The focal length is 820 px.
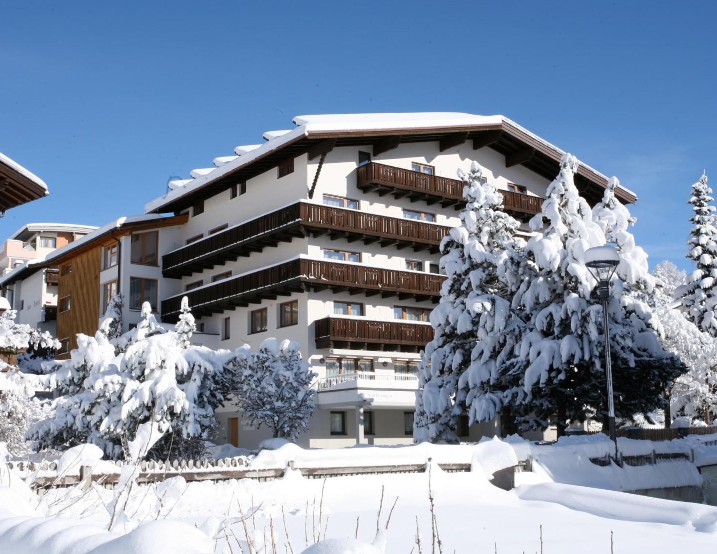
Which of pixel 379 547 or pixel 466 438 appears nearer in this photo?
pixel 379 547

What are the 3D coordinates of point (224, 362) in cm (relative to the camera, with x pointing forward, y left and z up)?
(2710, 441, -283)

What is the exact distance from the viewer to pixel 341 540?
331 cm

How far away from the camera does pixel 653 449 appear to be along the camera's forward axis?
23659 mm

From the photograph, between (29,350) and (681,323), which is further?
(29,350)

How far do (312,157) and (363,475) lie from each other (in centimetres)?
2361

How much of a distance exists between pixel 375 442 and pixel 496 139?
17.3 metres

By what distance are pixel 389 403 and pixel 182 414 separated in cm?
1250

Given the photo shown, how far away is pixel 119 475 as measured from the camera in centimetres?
1396

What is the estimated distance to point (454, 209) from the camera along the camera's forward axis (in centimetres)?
4355

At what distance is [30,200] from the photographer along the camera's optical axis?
1682cm

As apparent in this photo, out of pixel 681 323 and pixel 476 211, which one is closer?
pixel 476 211

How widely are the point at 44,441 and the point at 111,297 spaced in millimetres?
19907

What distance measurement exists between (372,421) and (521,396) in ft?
39.5

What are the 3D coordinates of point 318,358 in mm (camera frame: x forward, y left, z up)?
(36732, 1801, -3650)

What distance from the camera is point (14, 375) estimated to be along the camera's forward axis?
27.8m

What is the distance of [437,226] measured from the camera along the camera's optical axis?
135 ft

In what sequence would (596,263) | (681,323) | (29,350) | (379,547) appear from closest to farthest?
(379,547) < (596,263) < (681,323) < (29,350)

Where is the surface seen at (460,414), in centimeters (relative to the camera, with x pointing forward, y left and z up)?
(2874, -356, -481)

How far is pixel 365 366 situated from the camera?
38.2m

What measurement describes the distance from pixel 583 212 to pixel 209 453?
1501cm

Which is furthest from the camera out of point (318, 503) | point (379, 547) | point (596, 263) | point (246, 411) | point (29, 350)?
point (29, 350)

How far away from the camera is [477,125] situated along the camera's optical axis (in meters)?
41.2
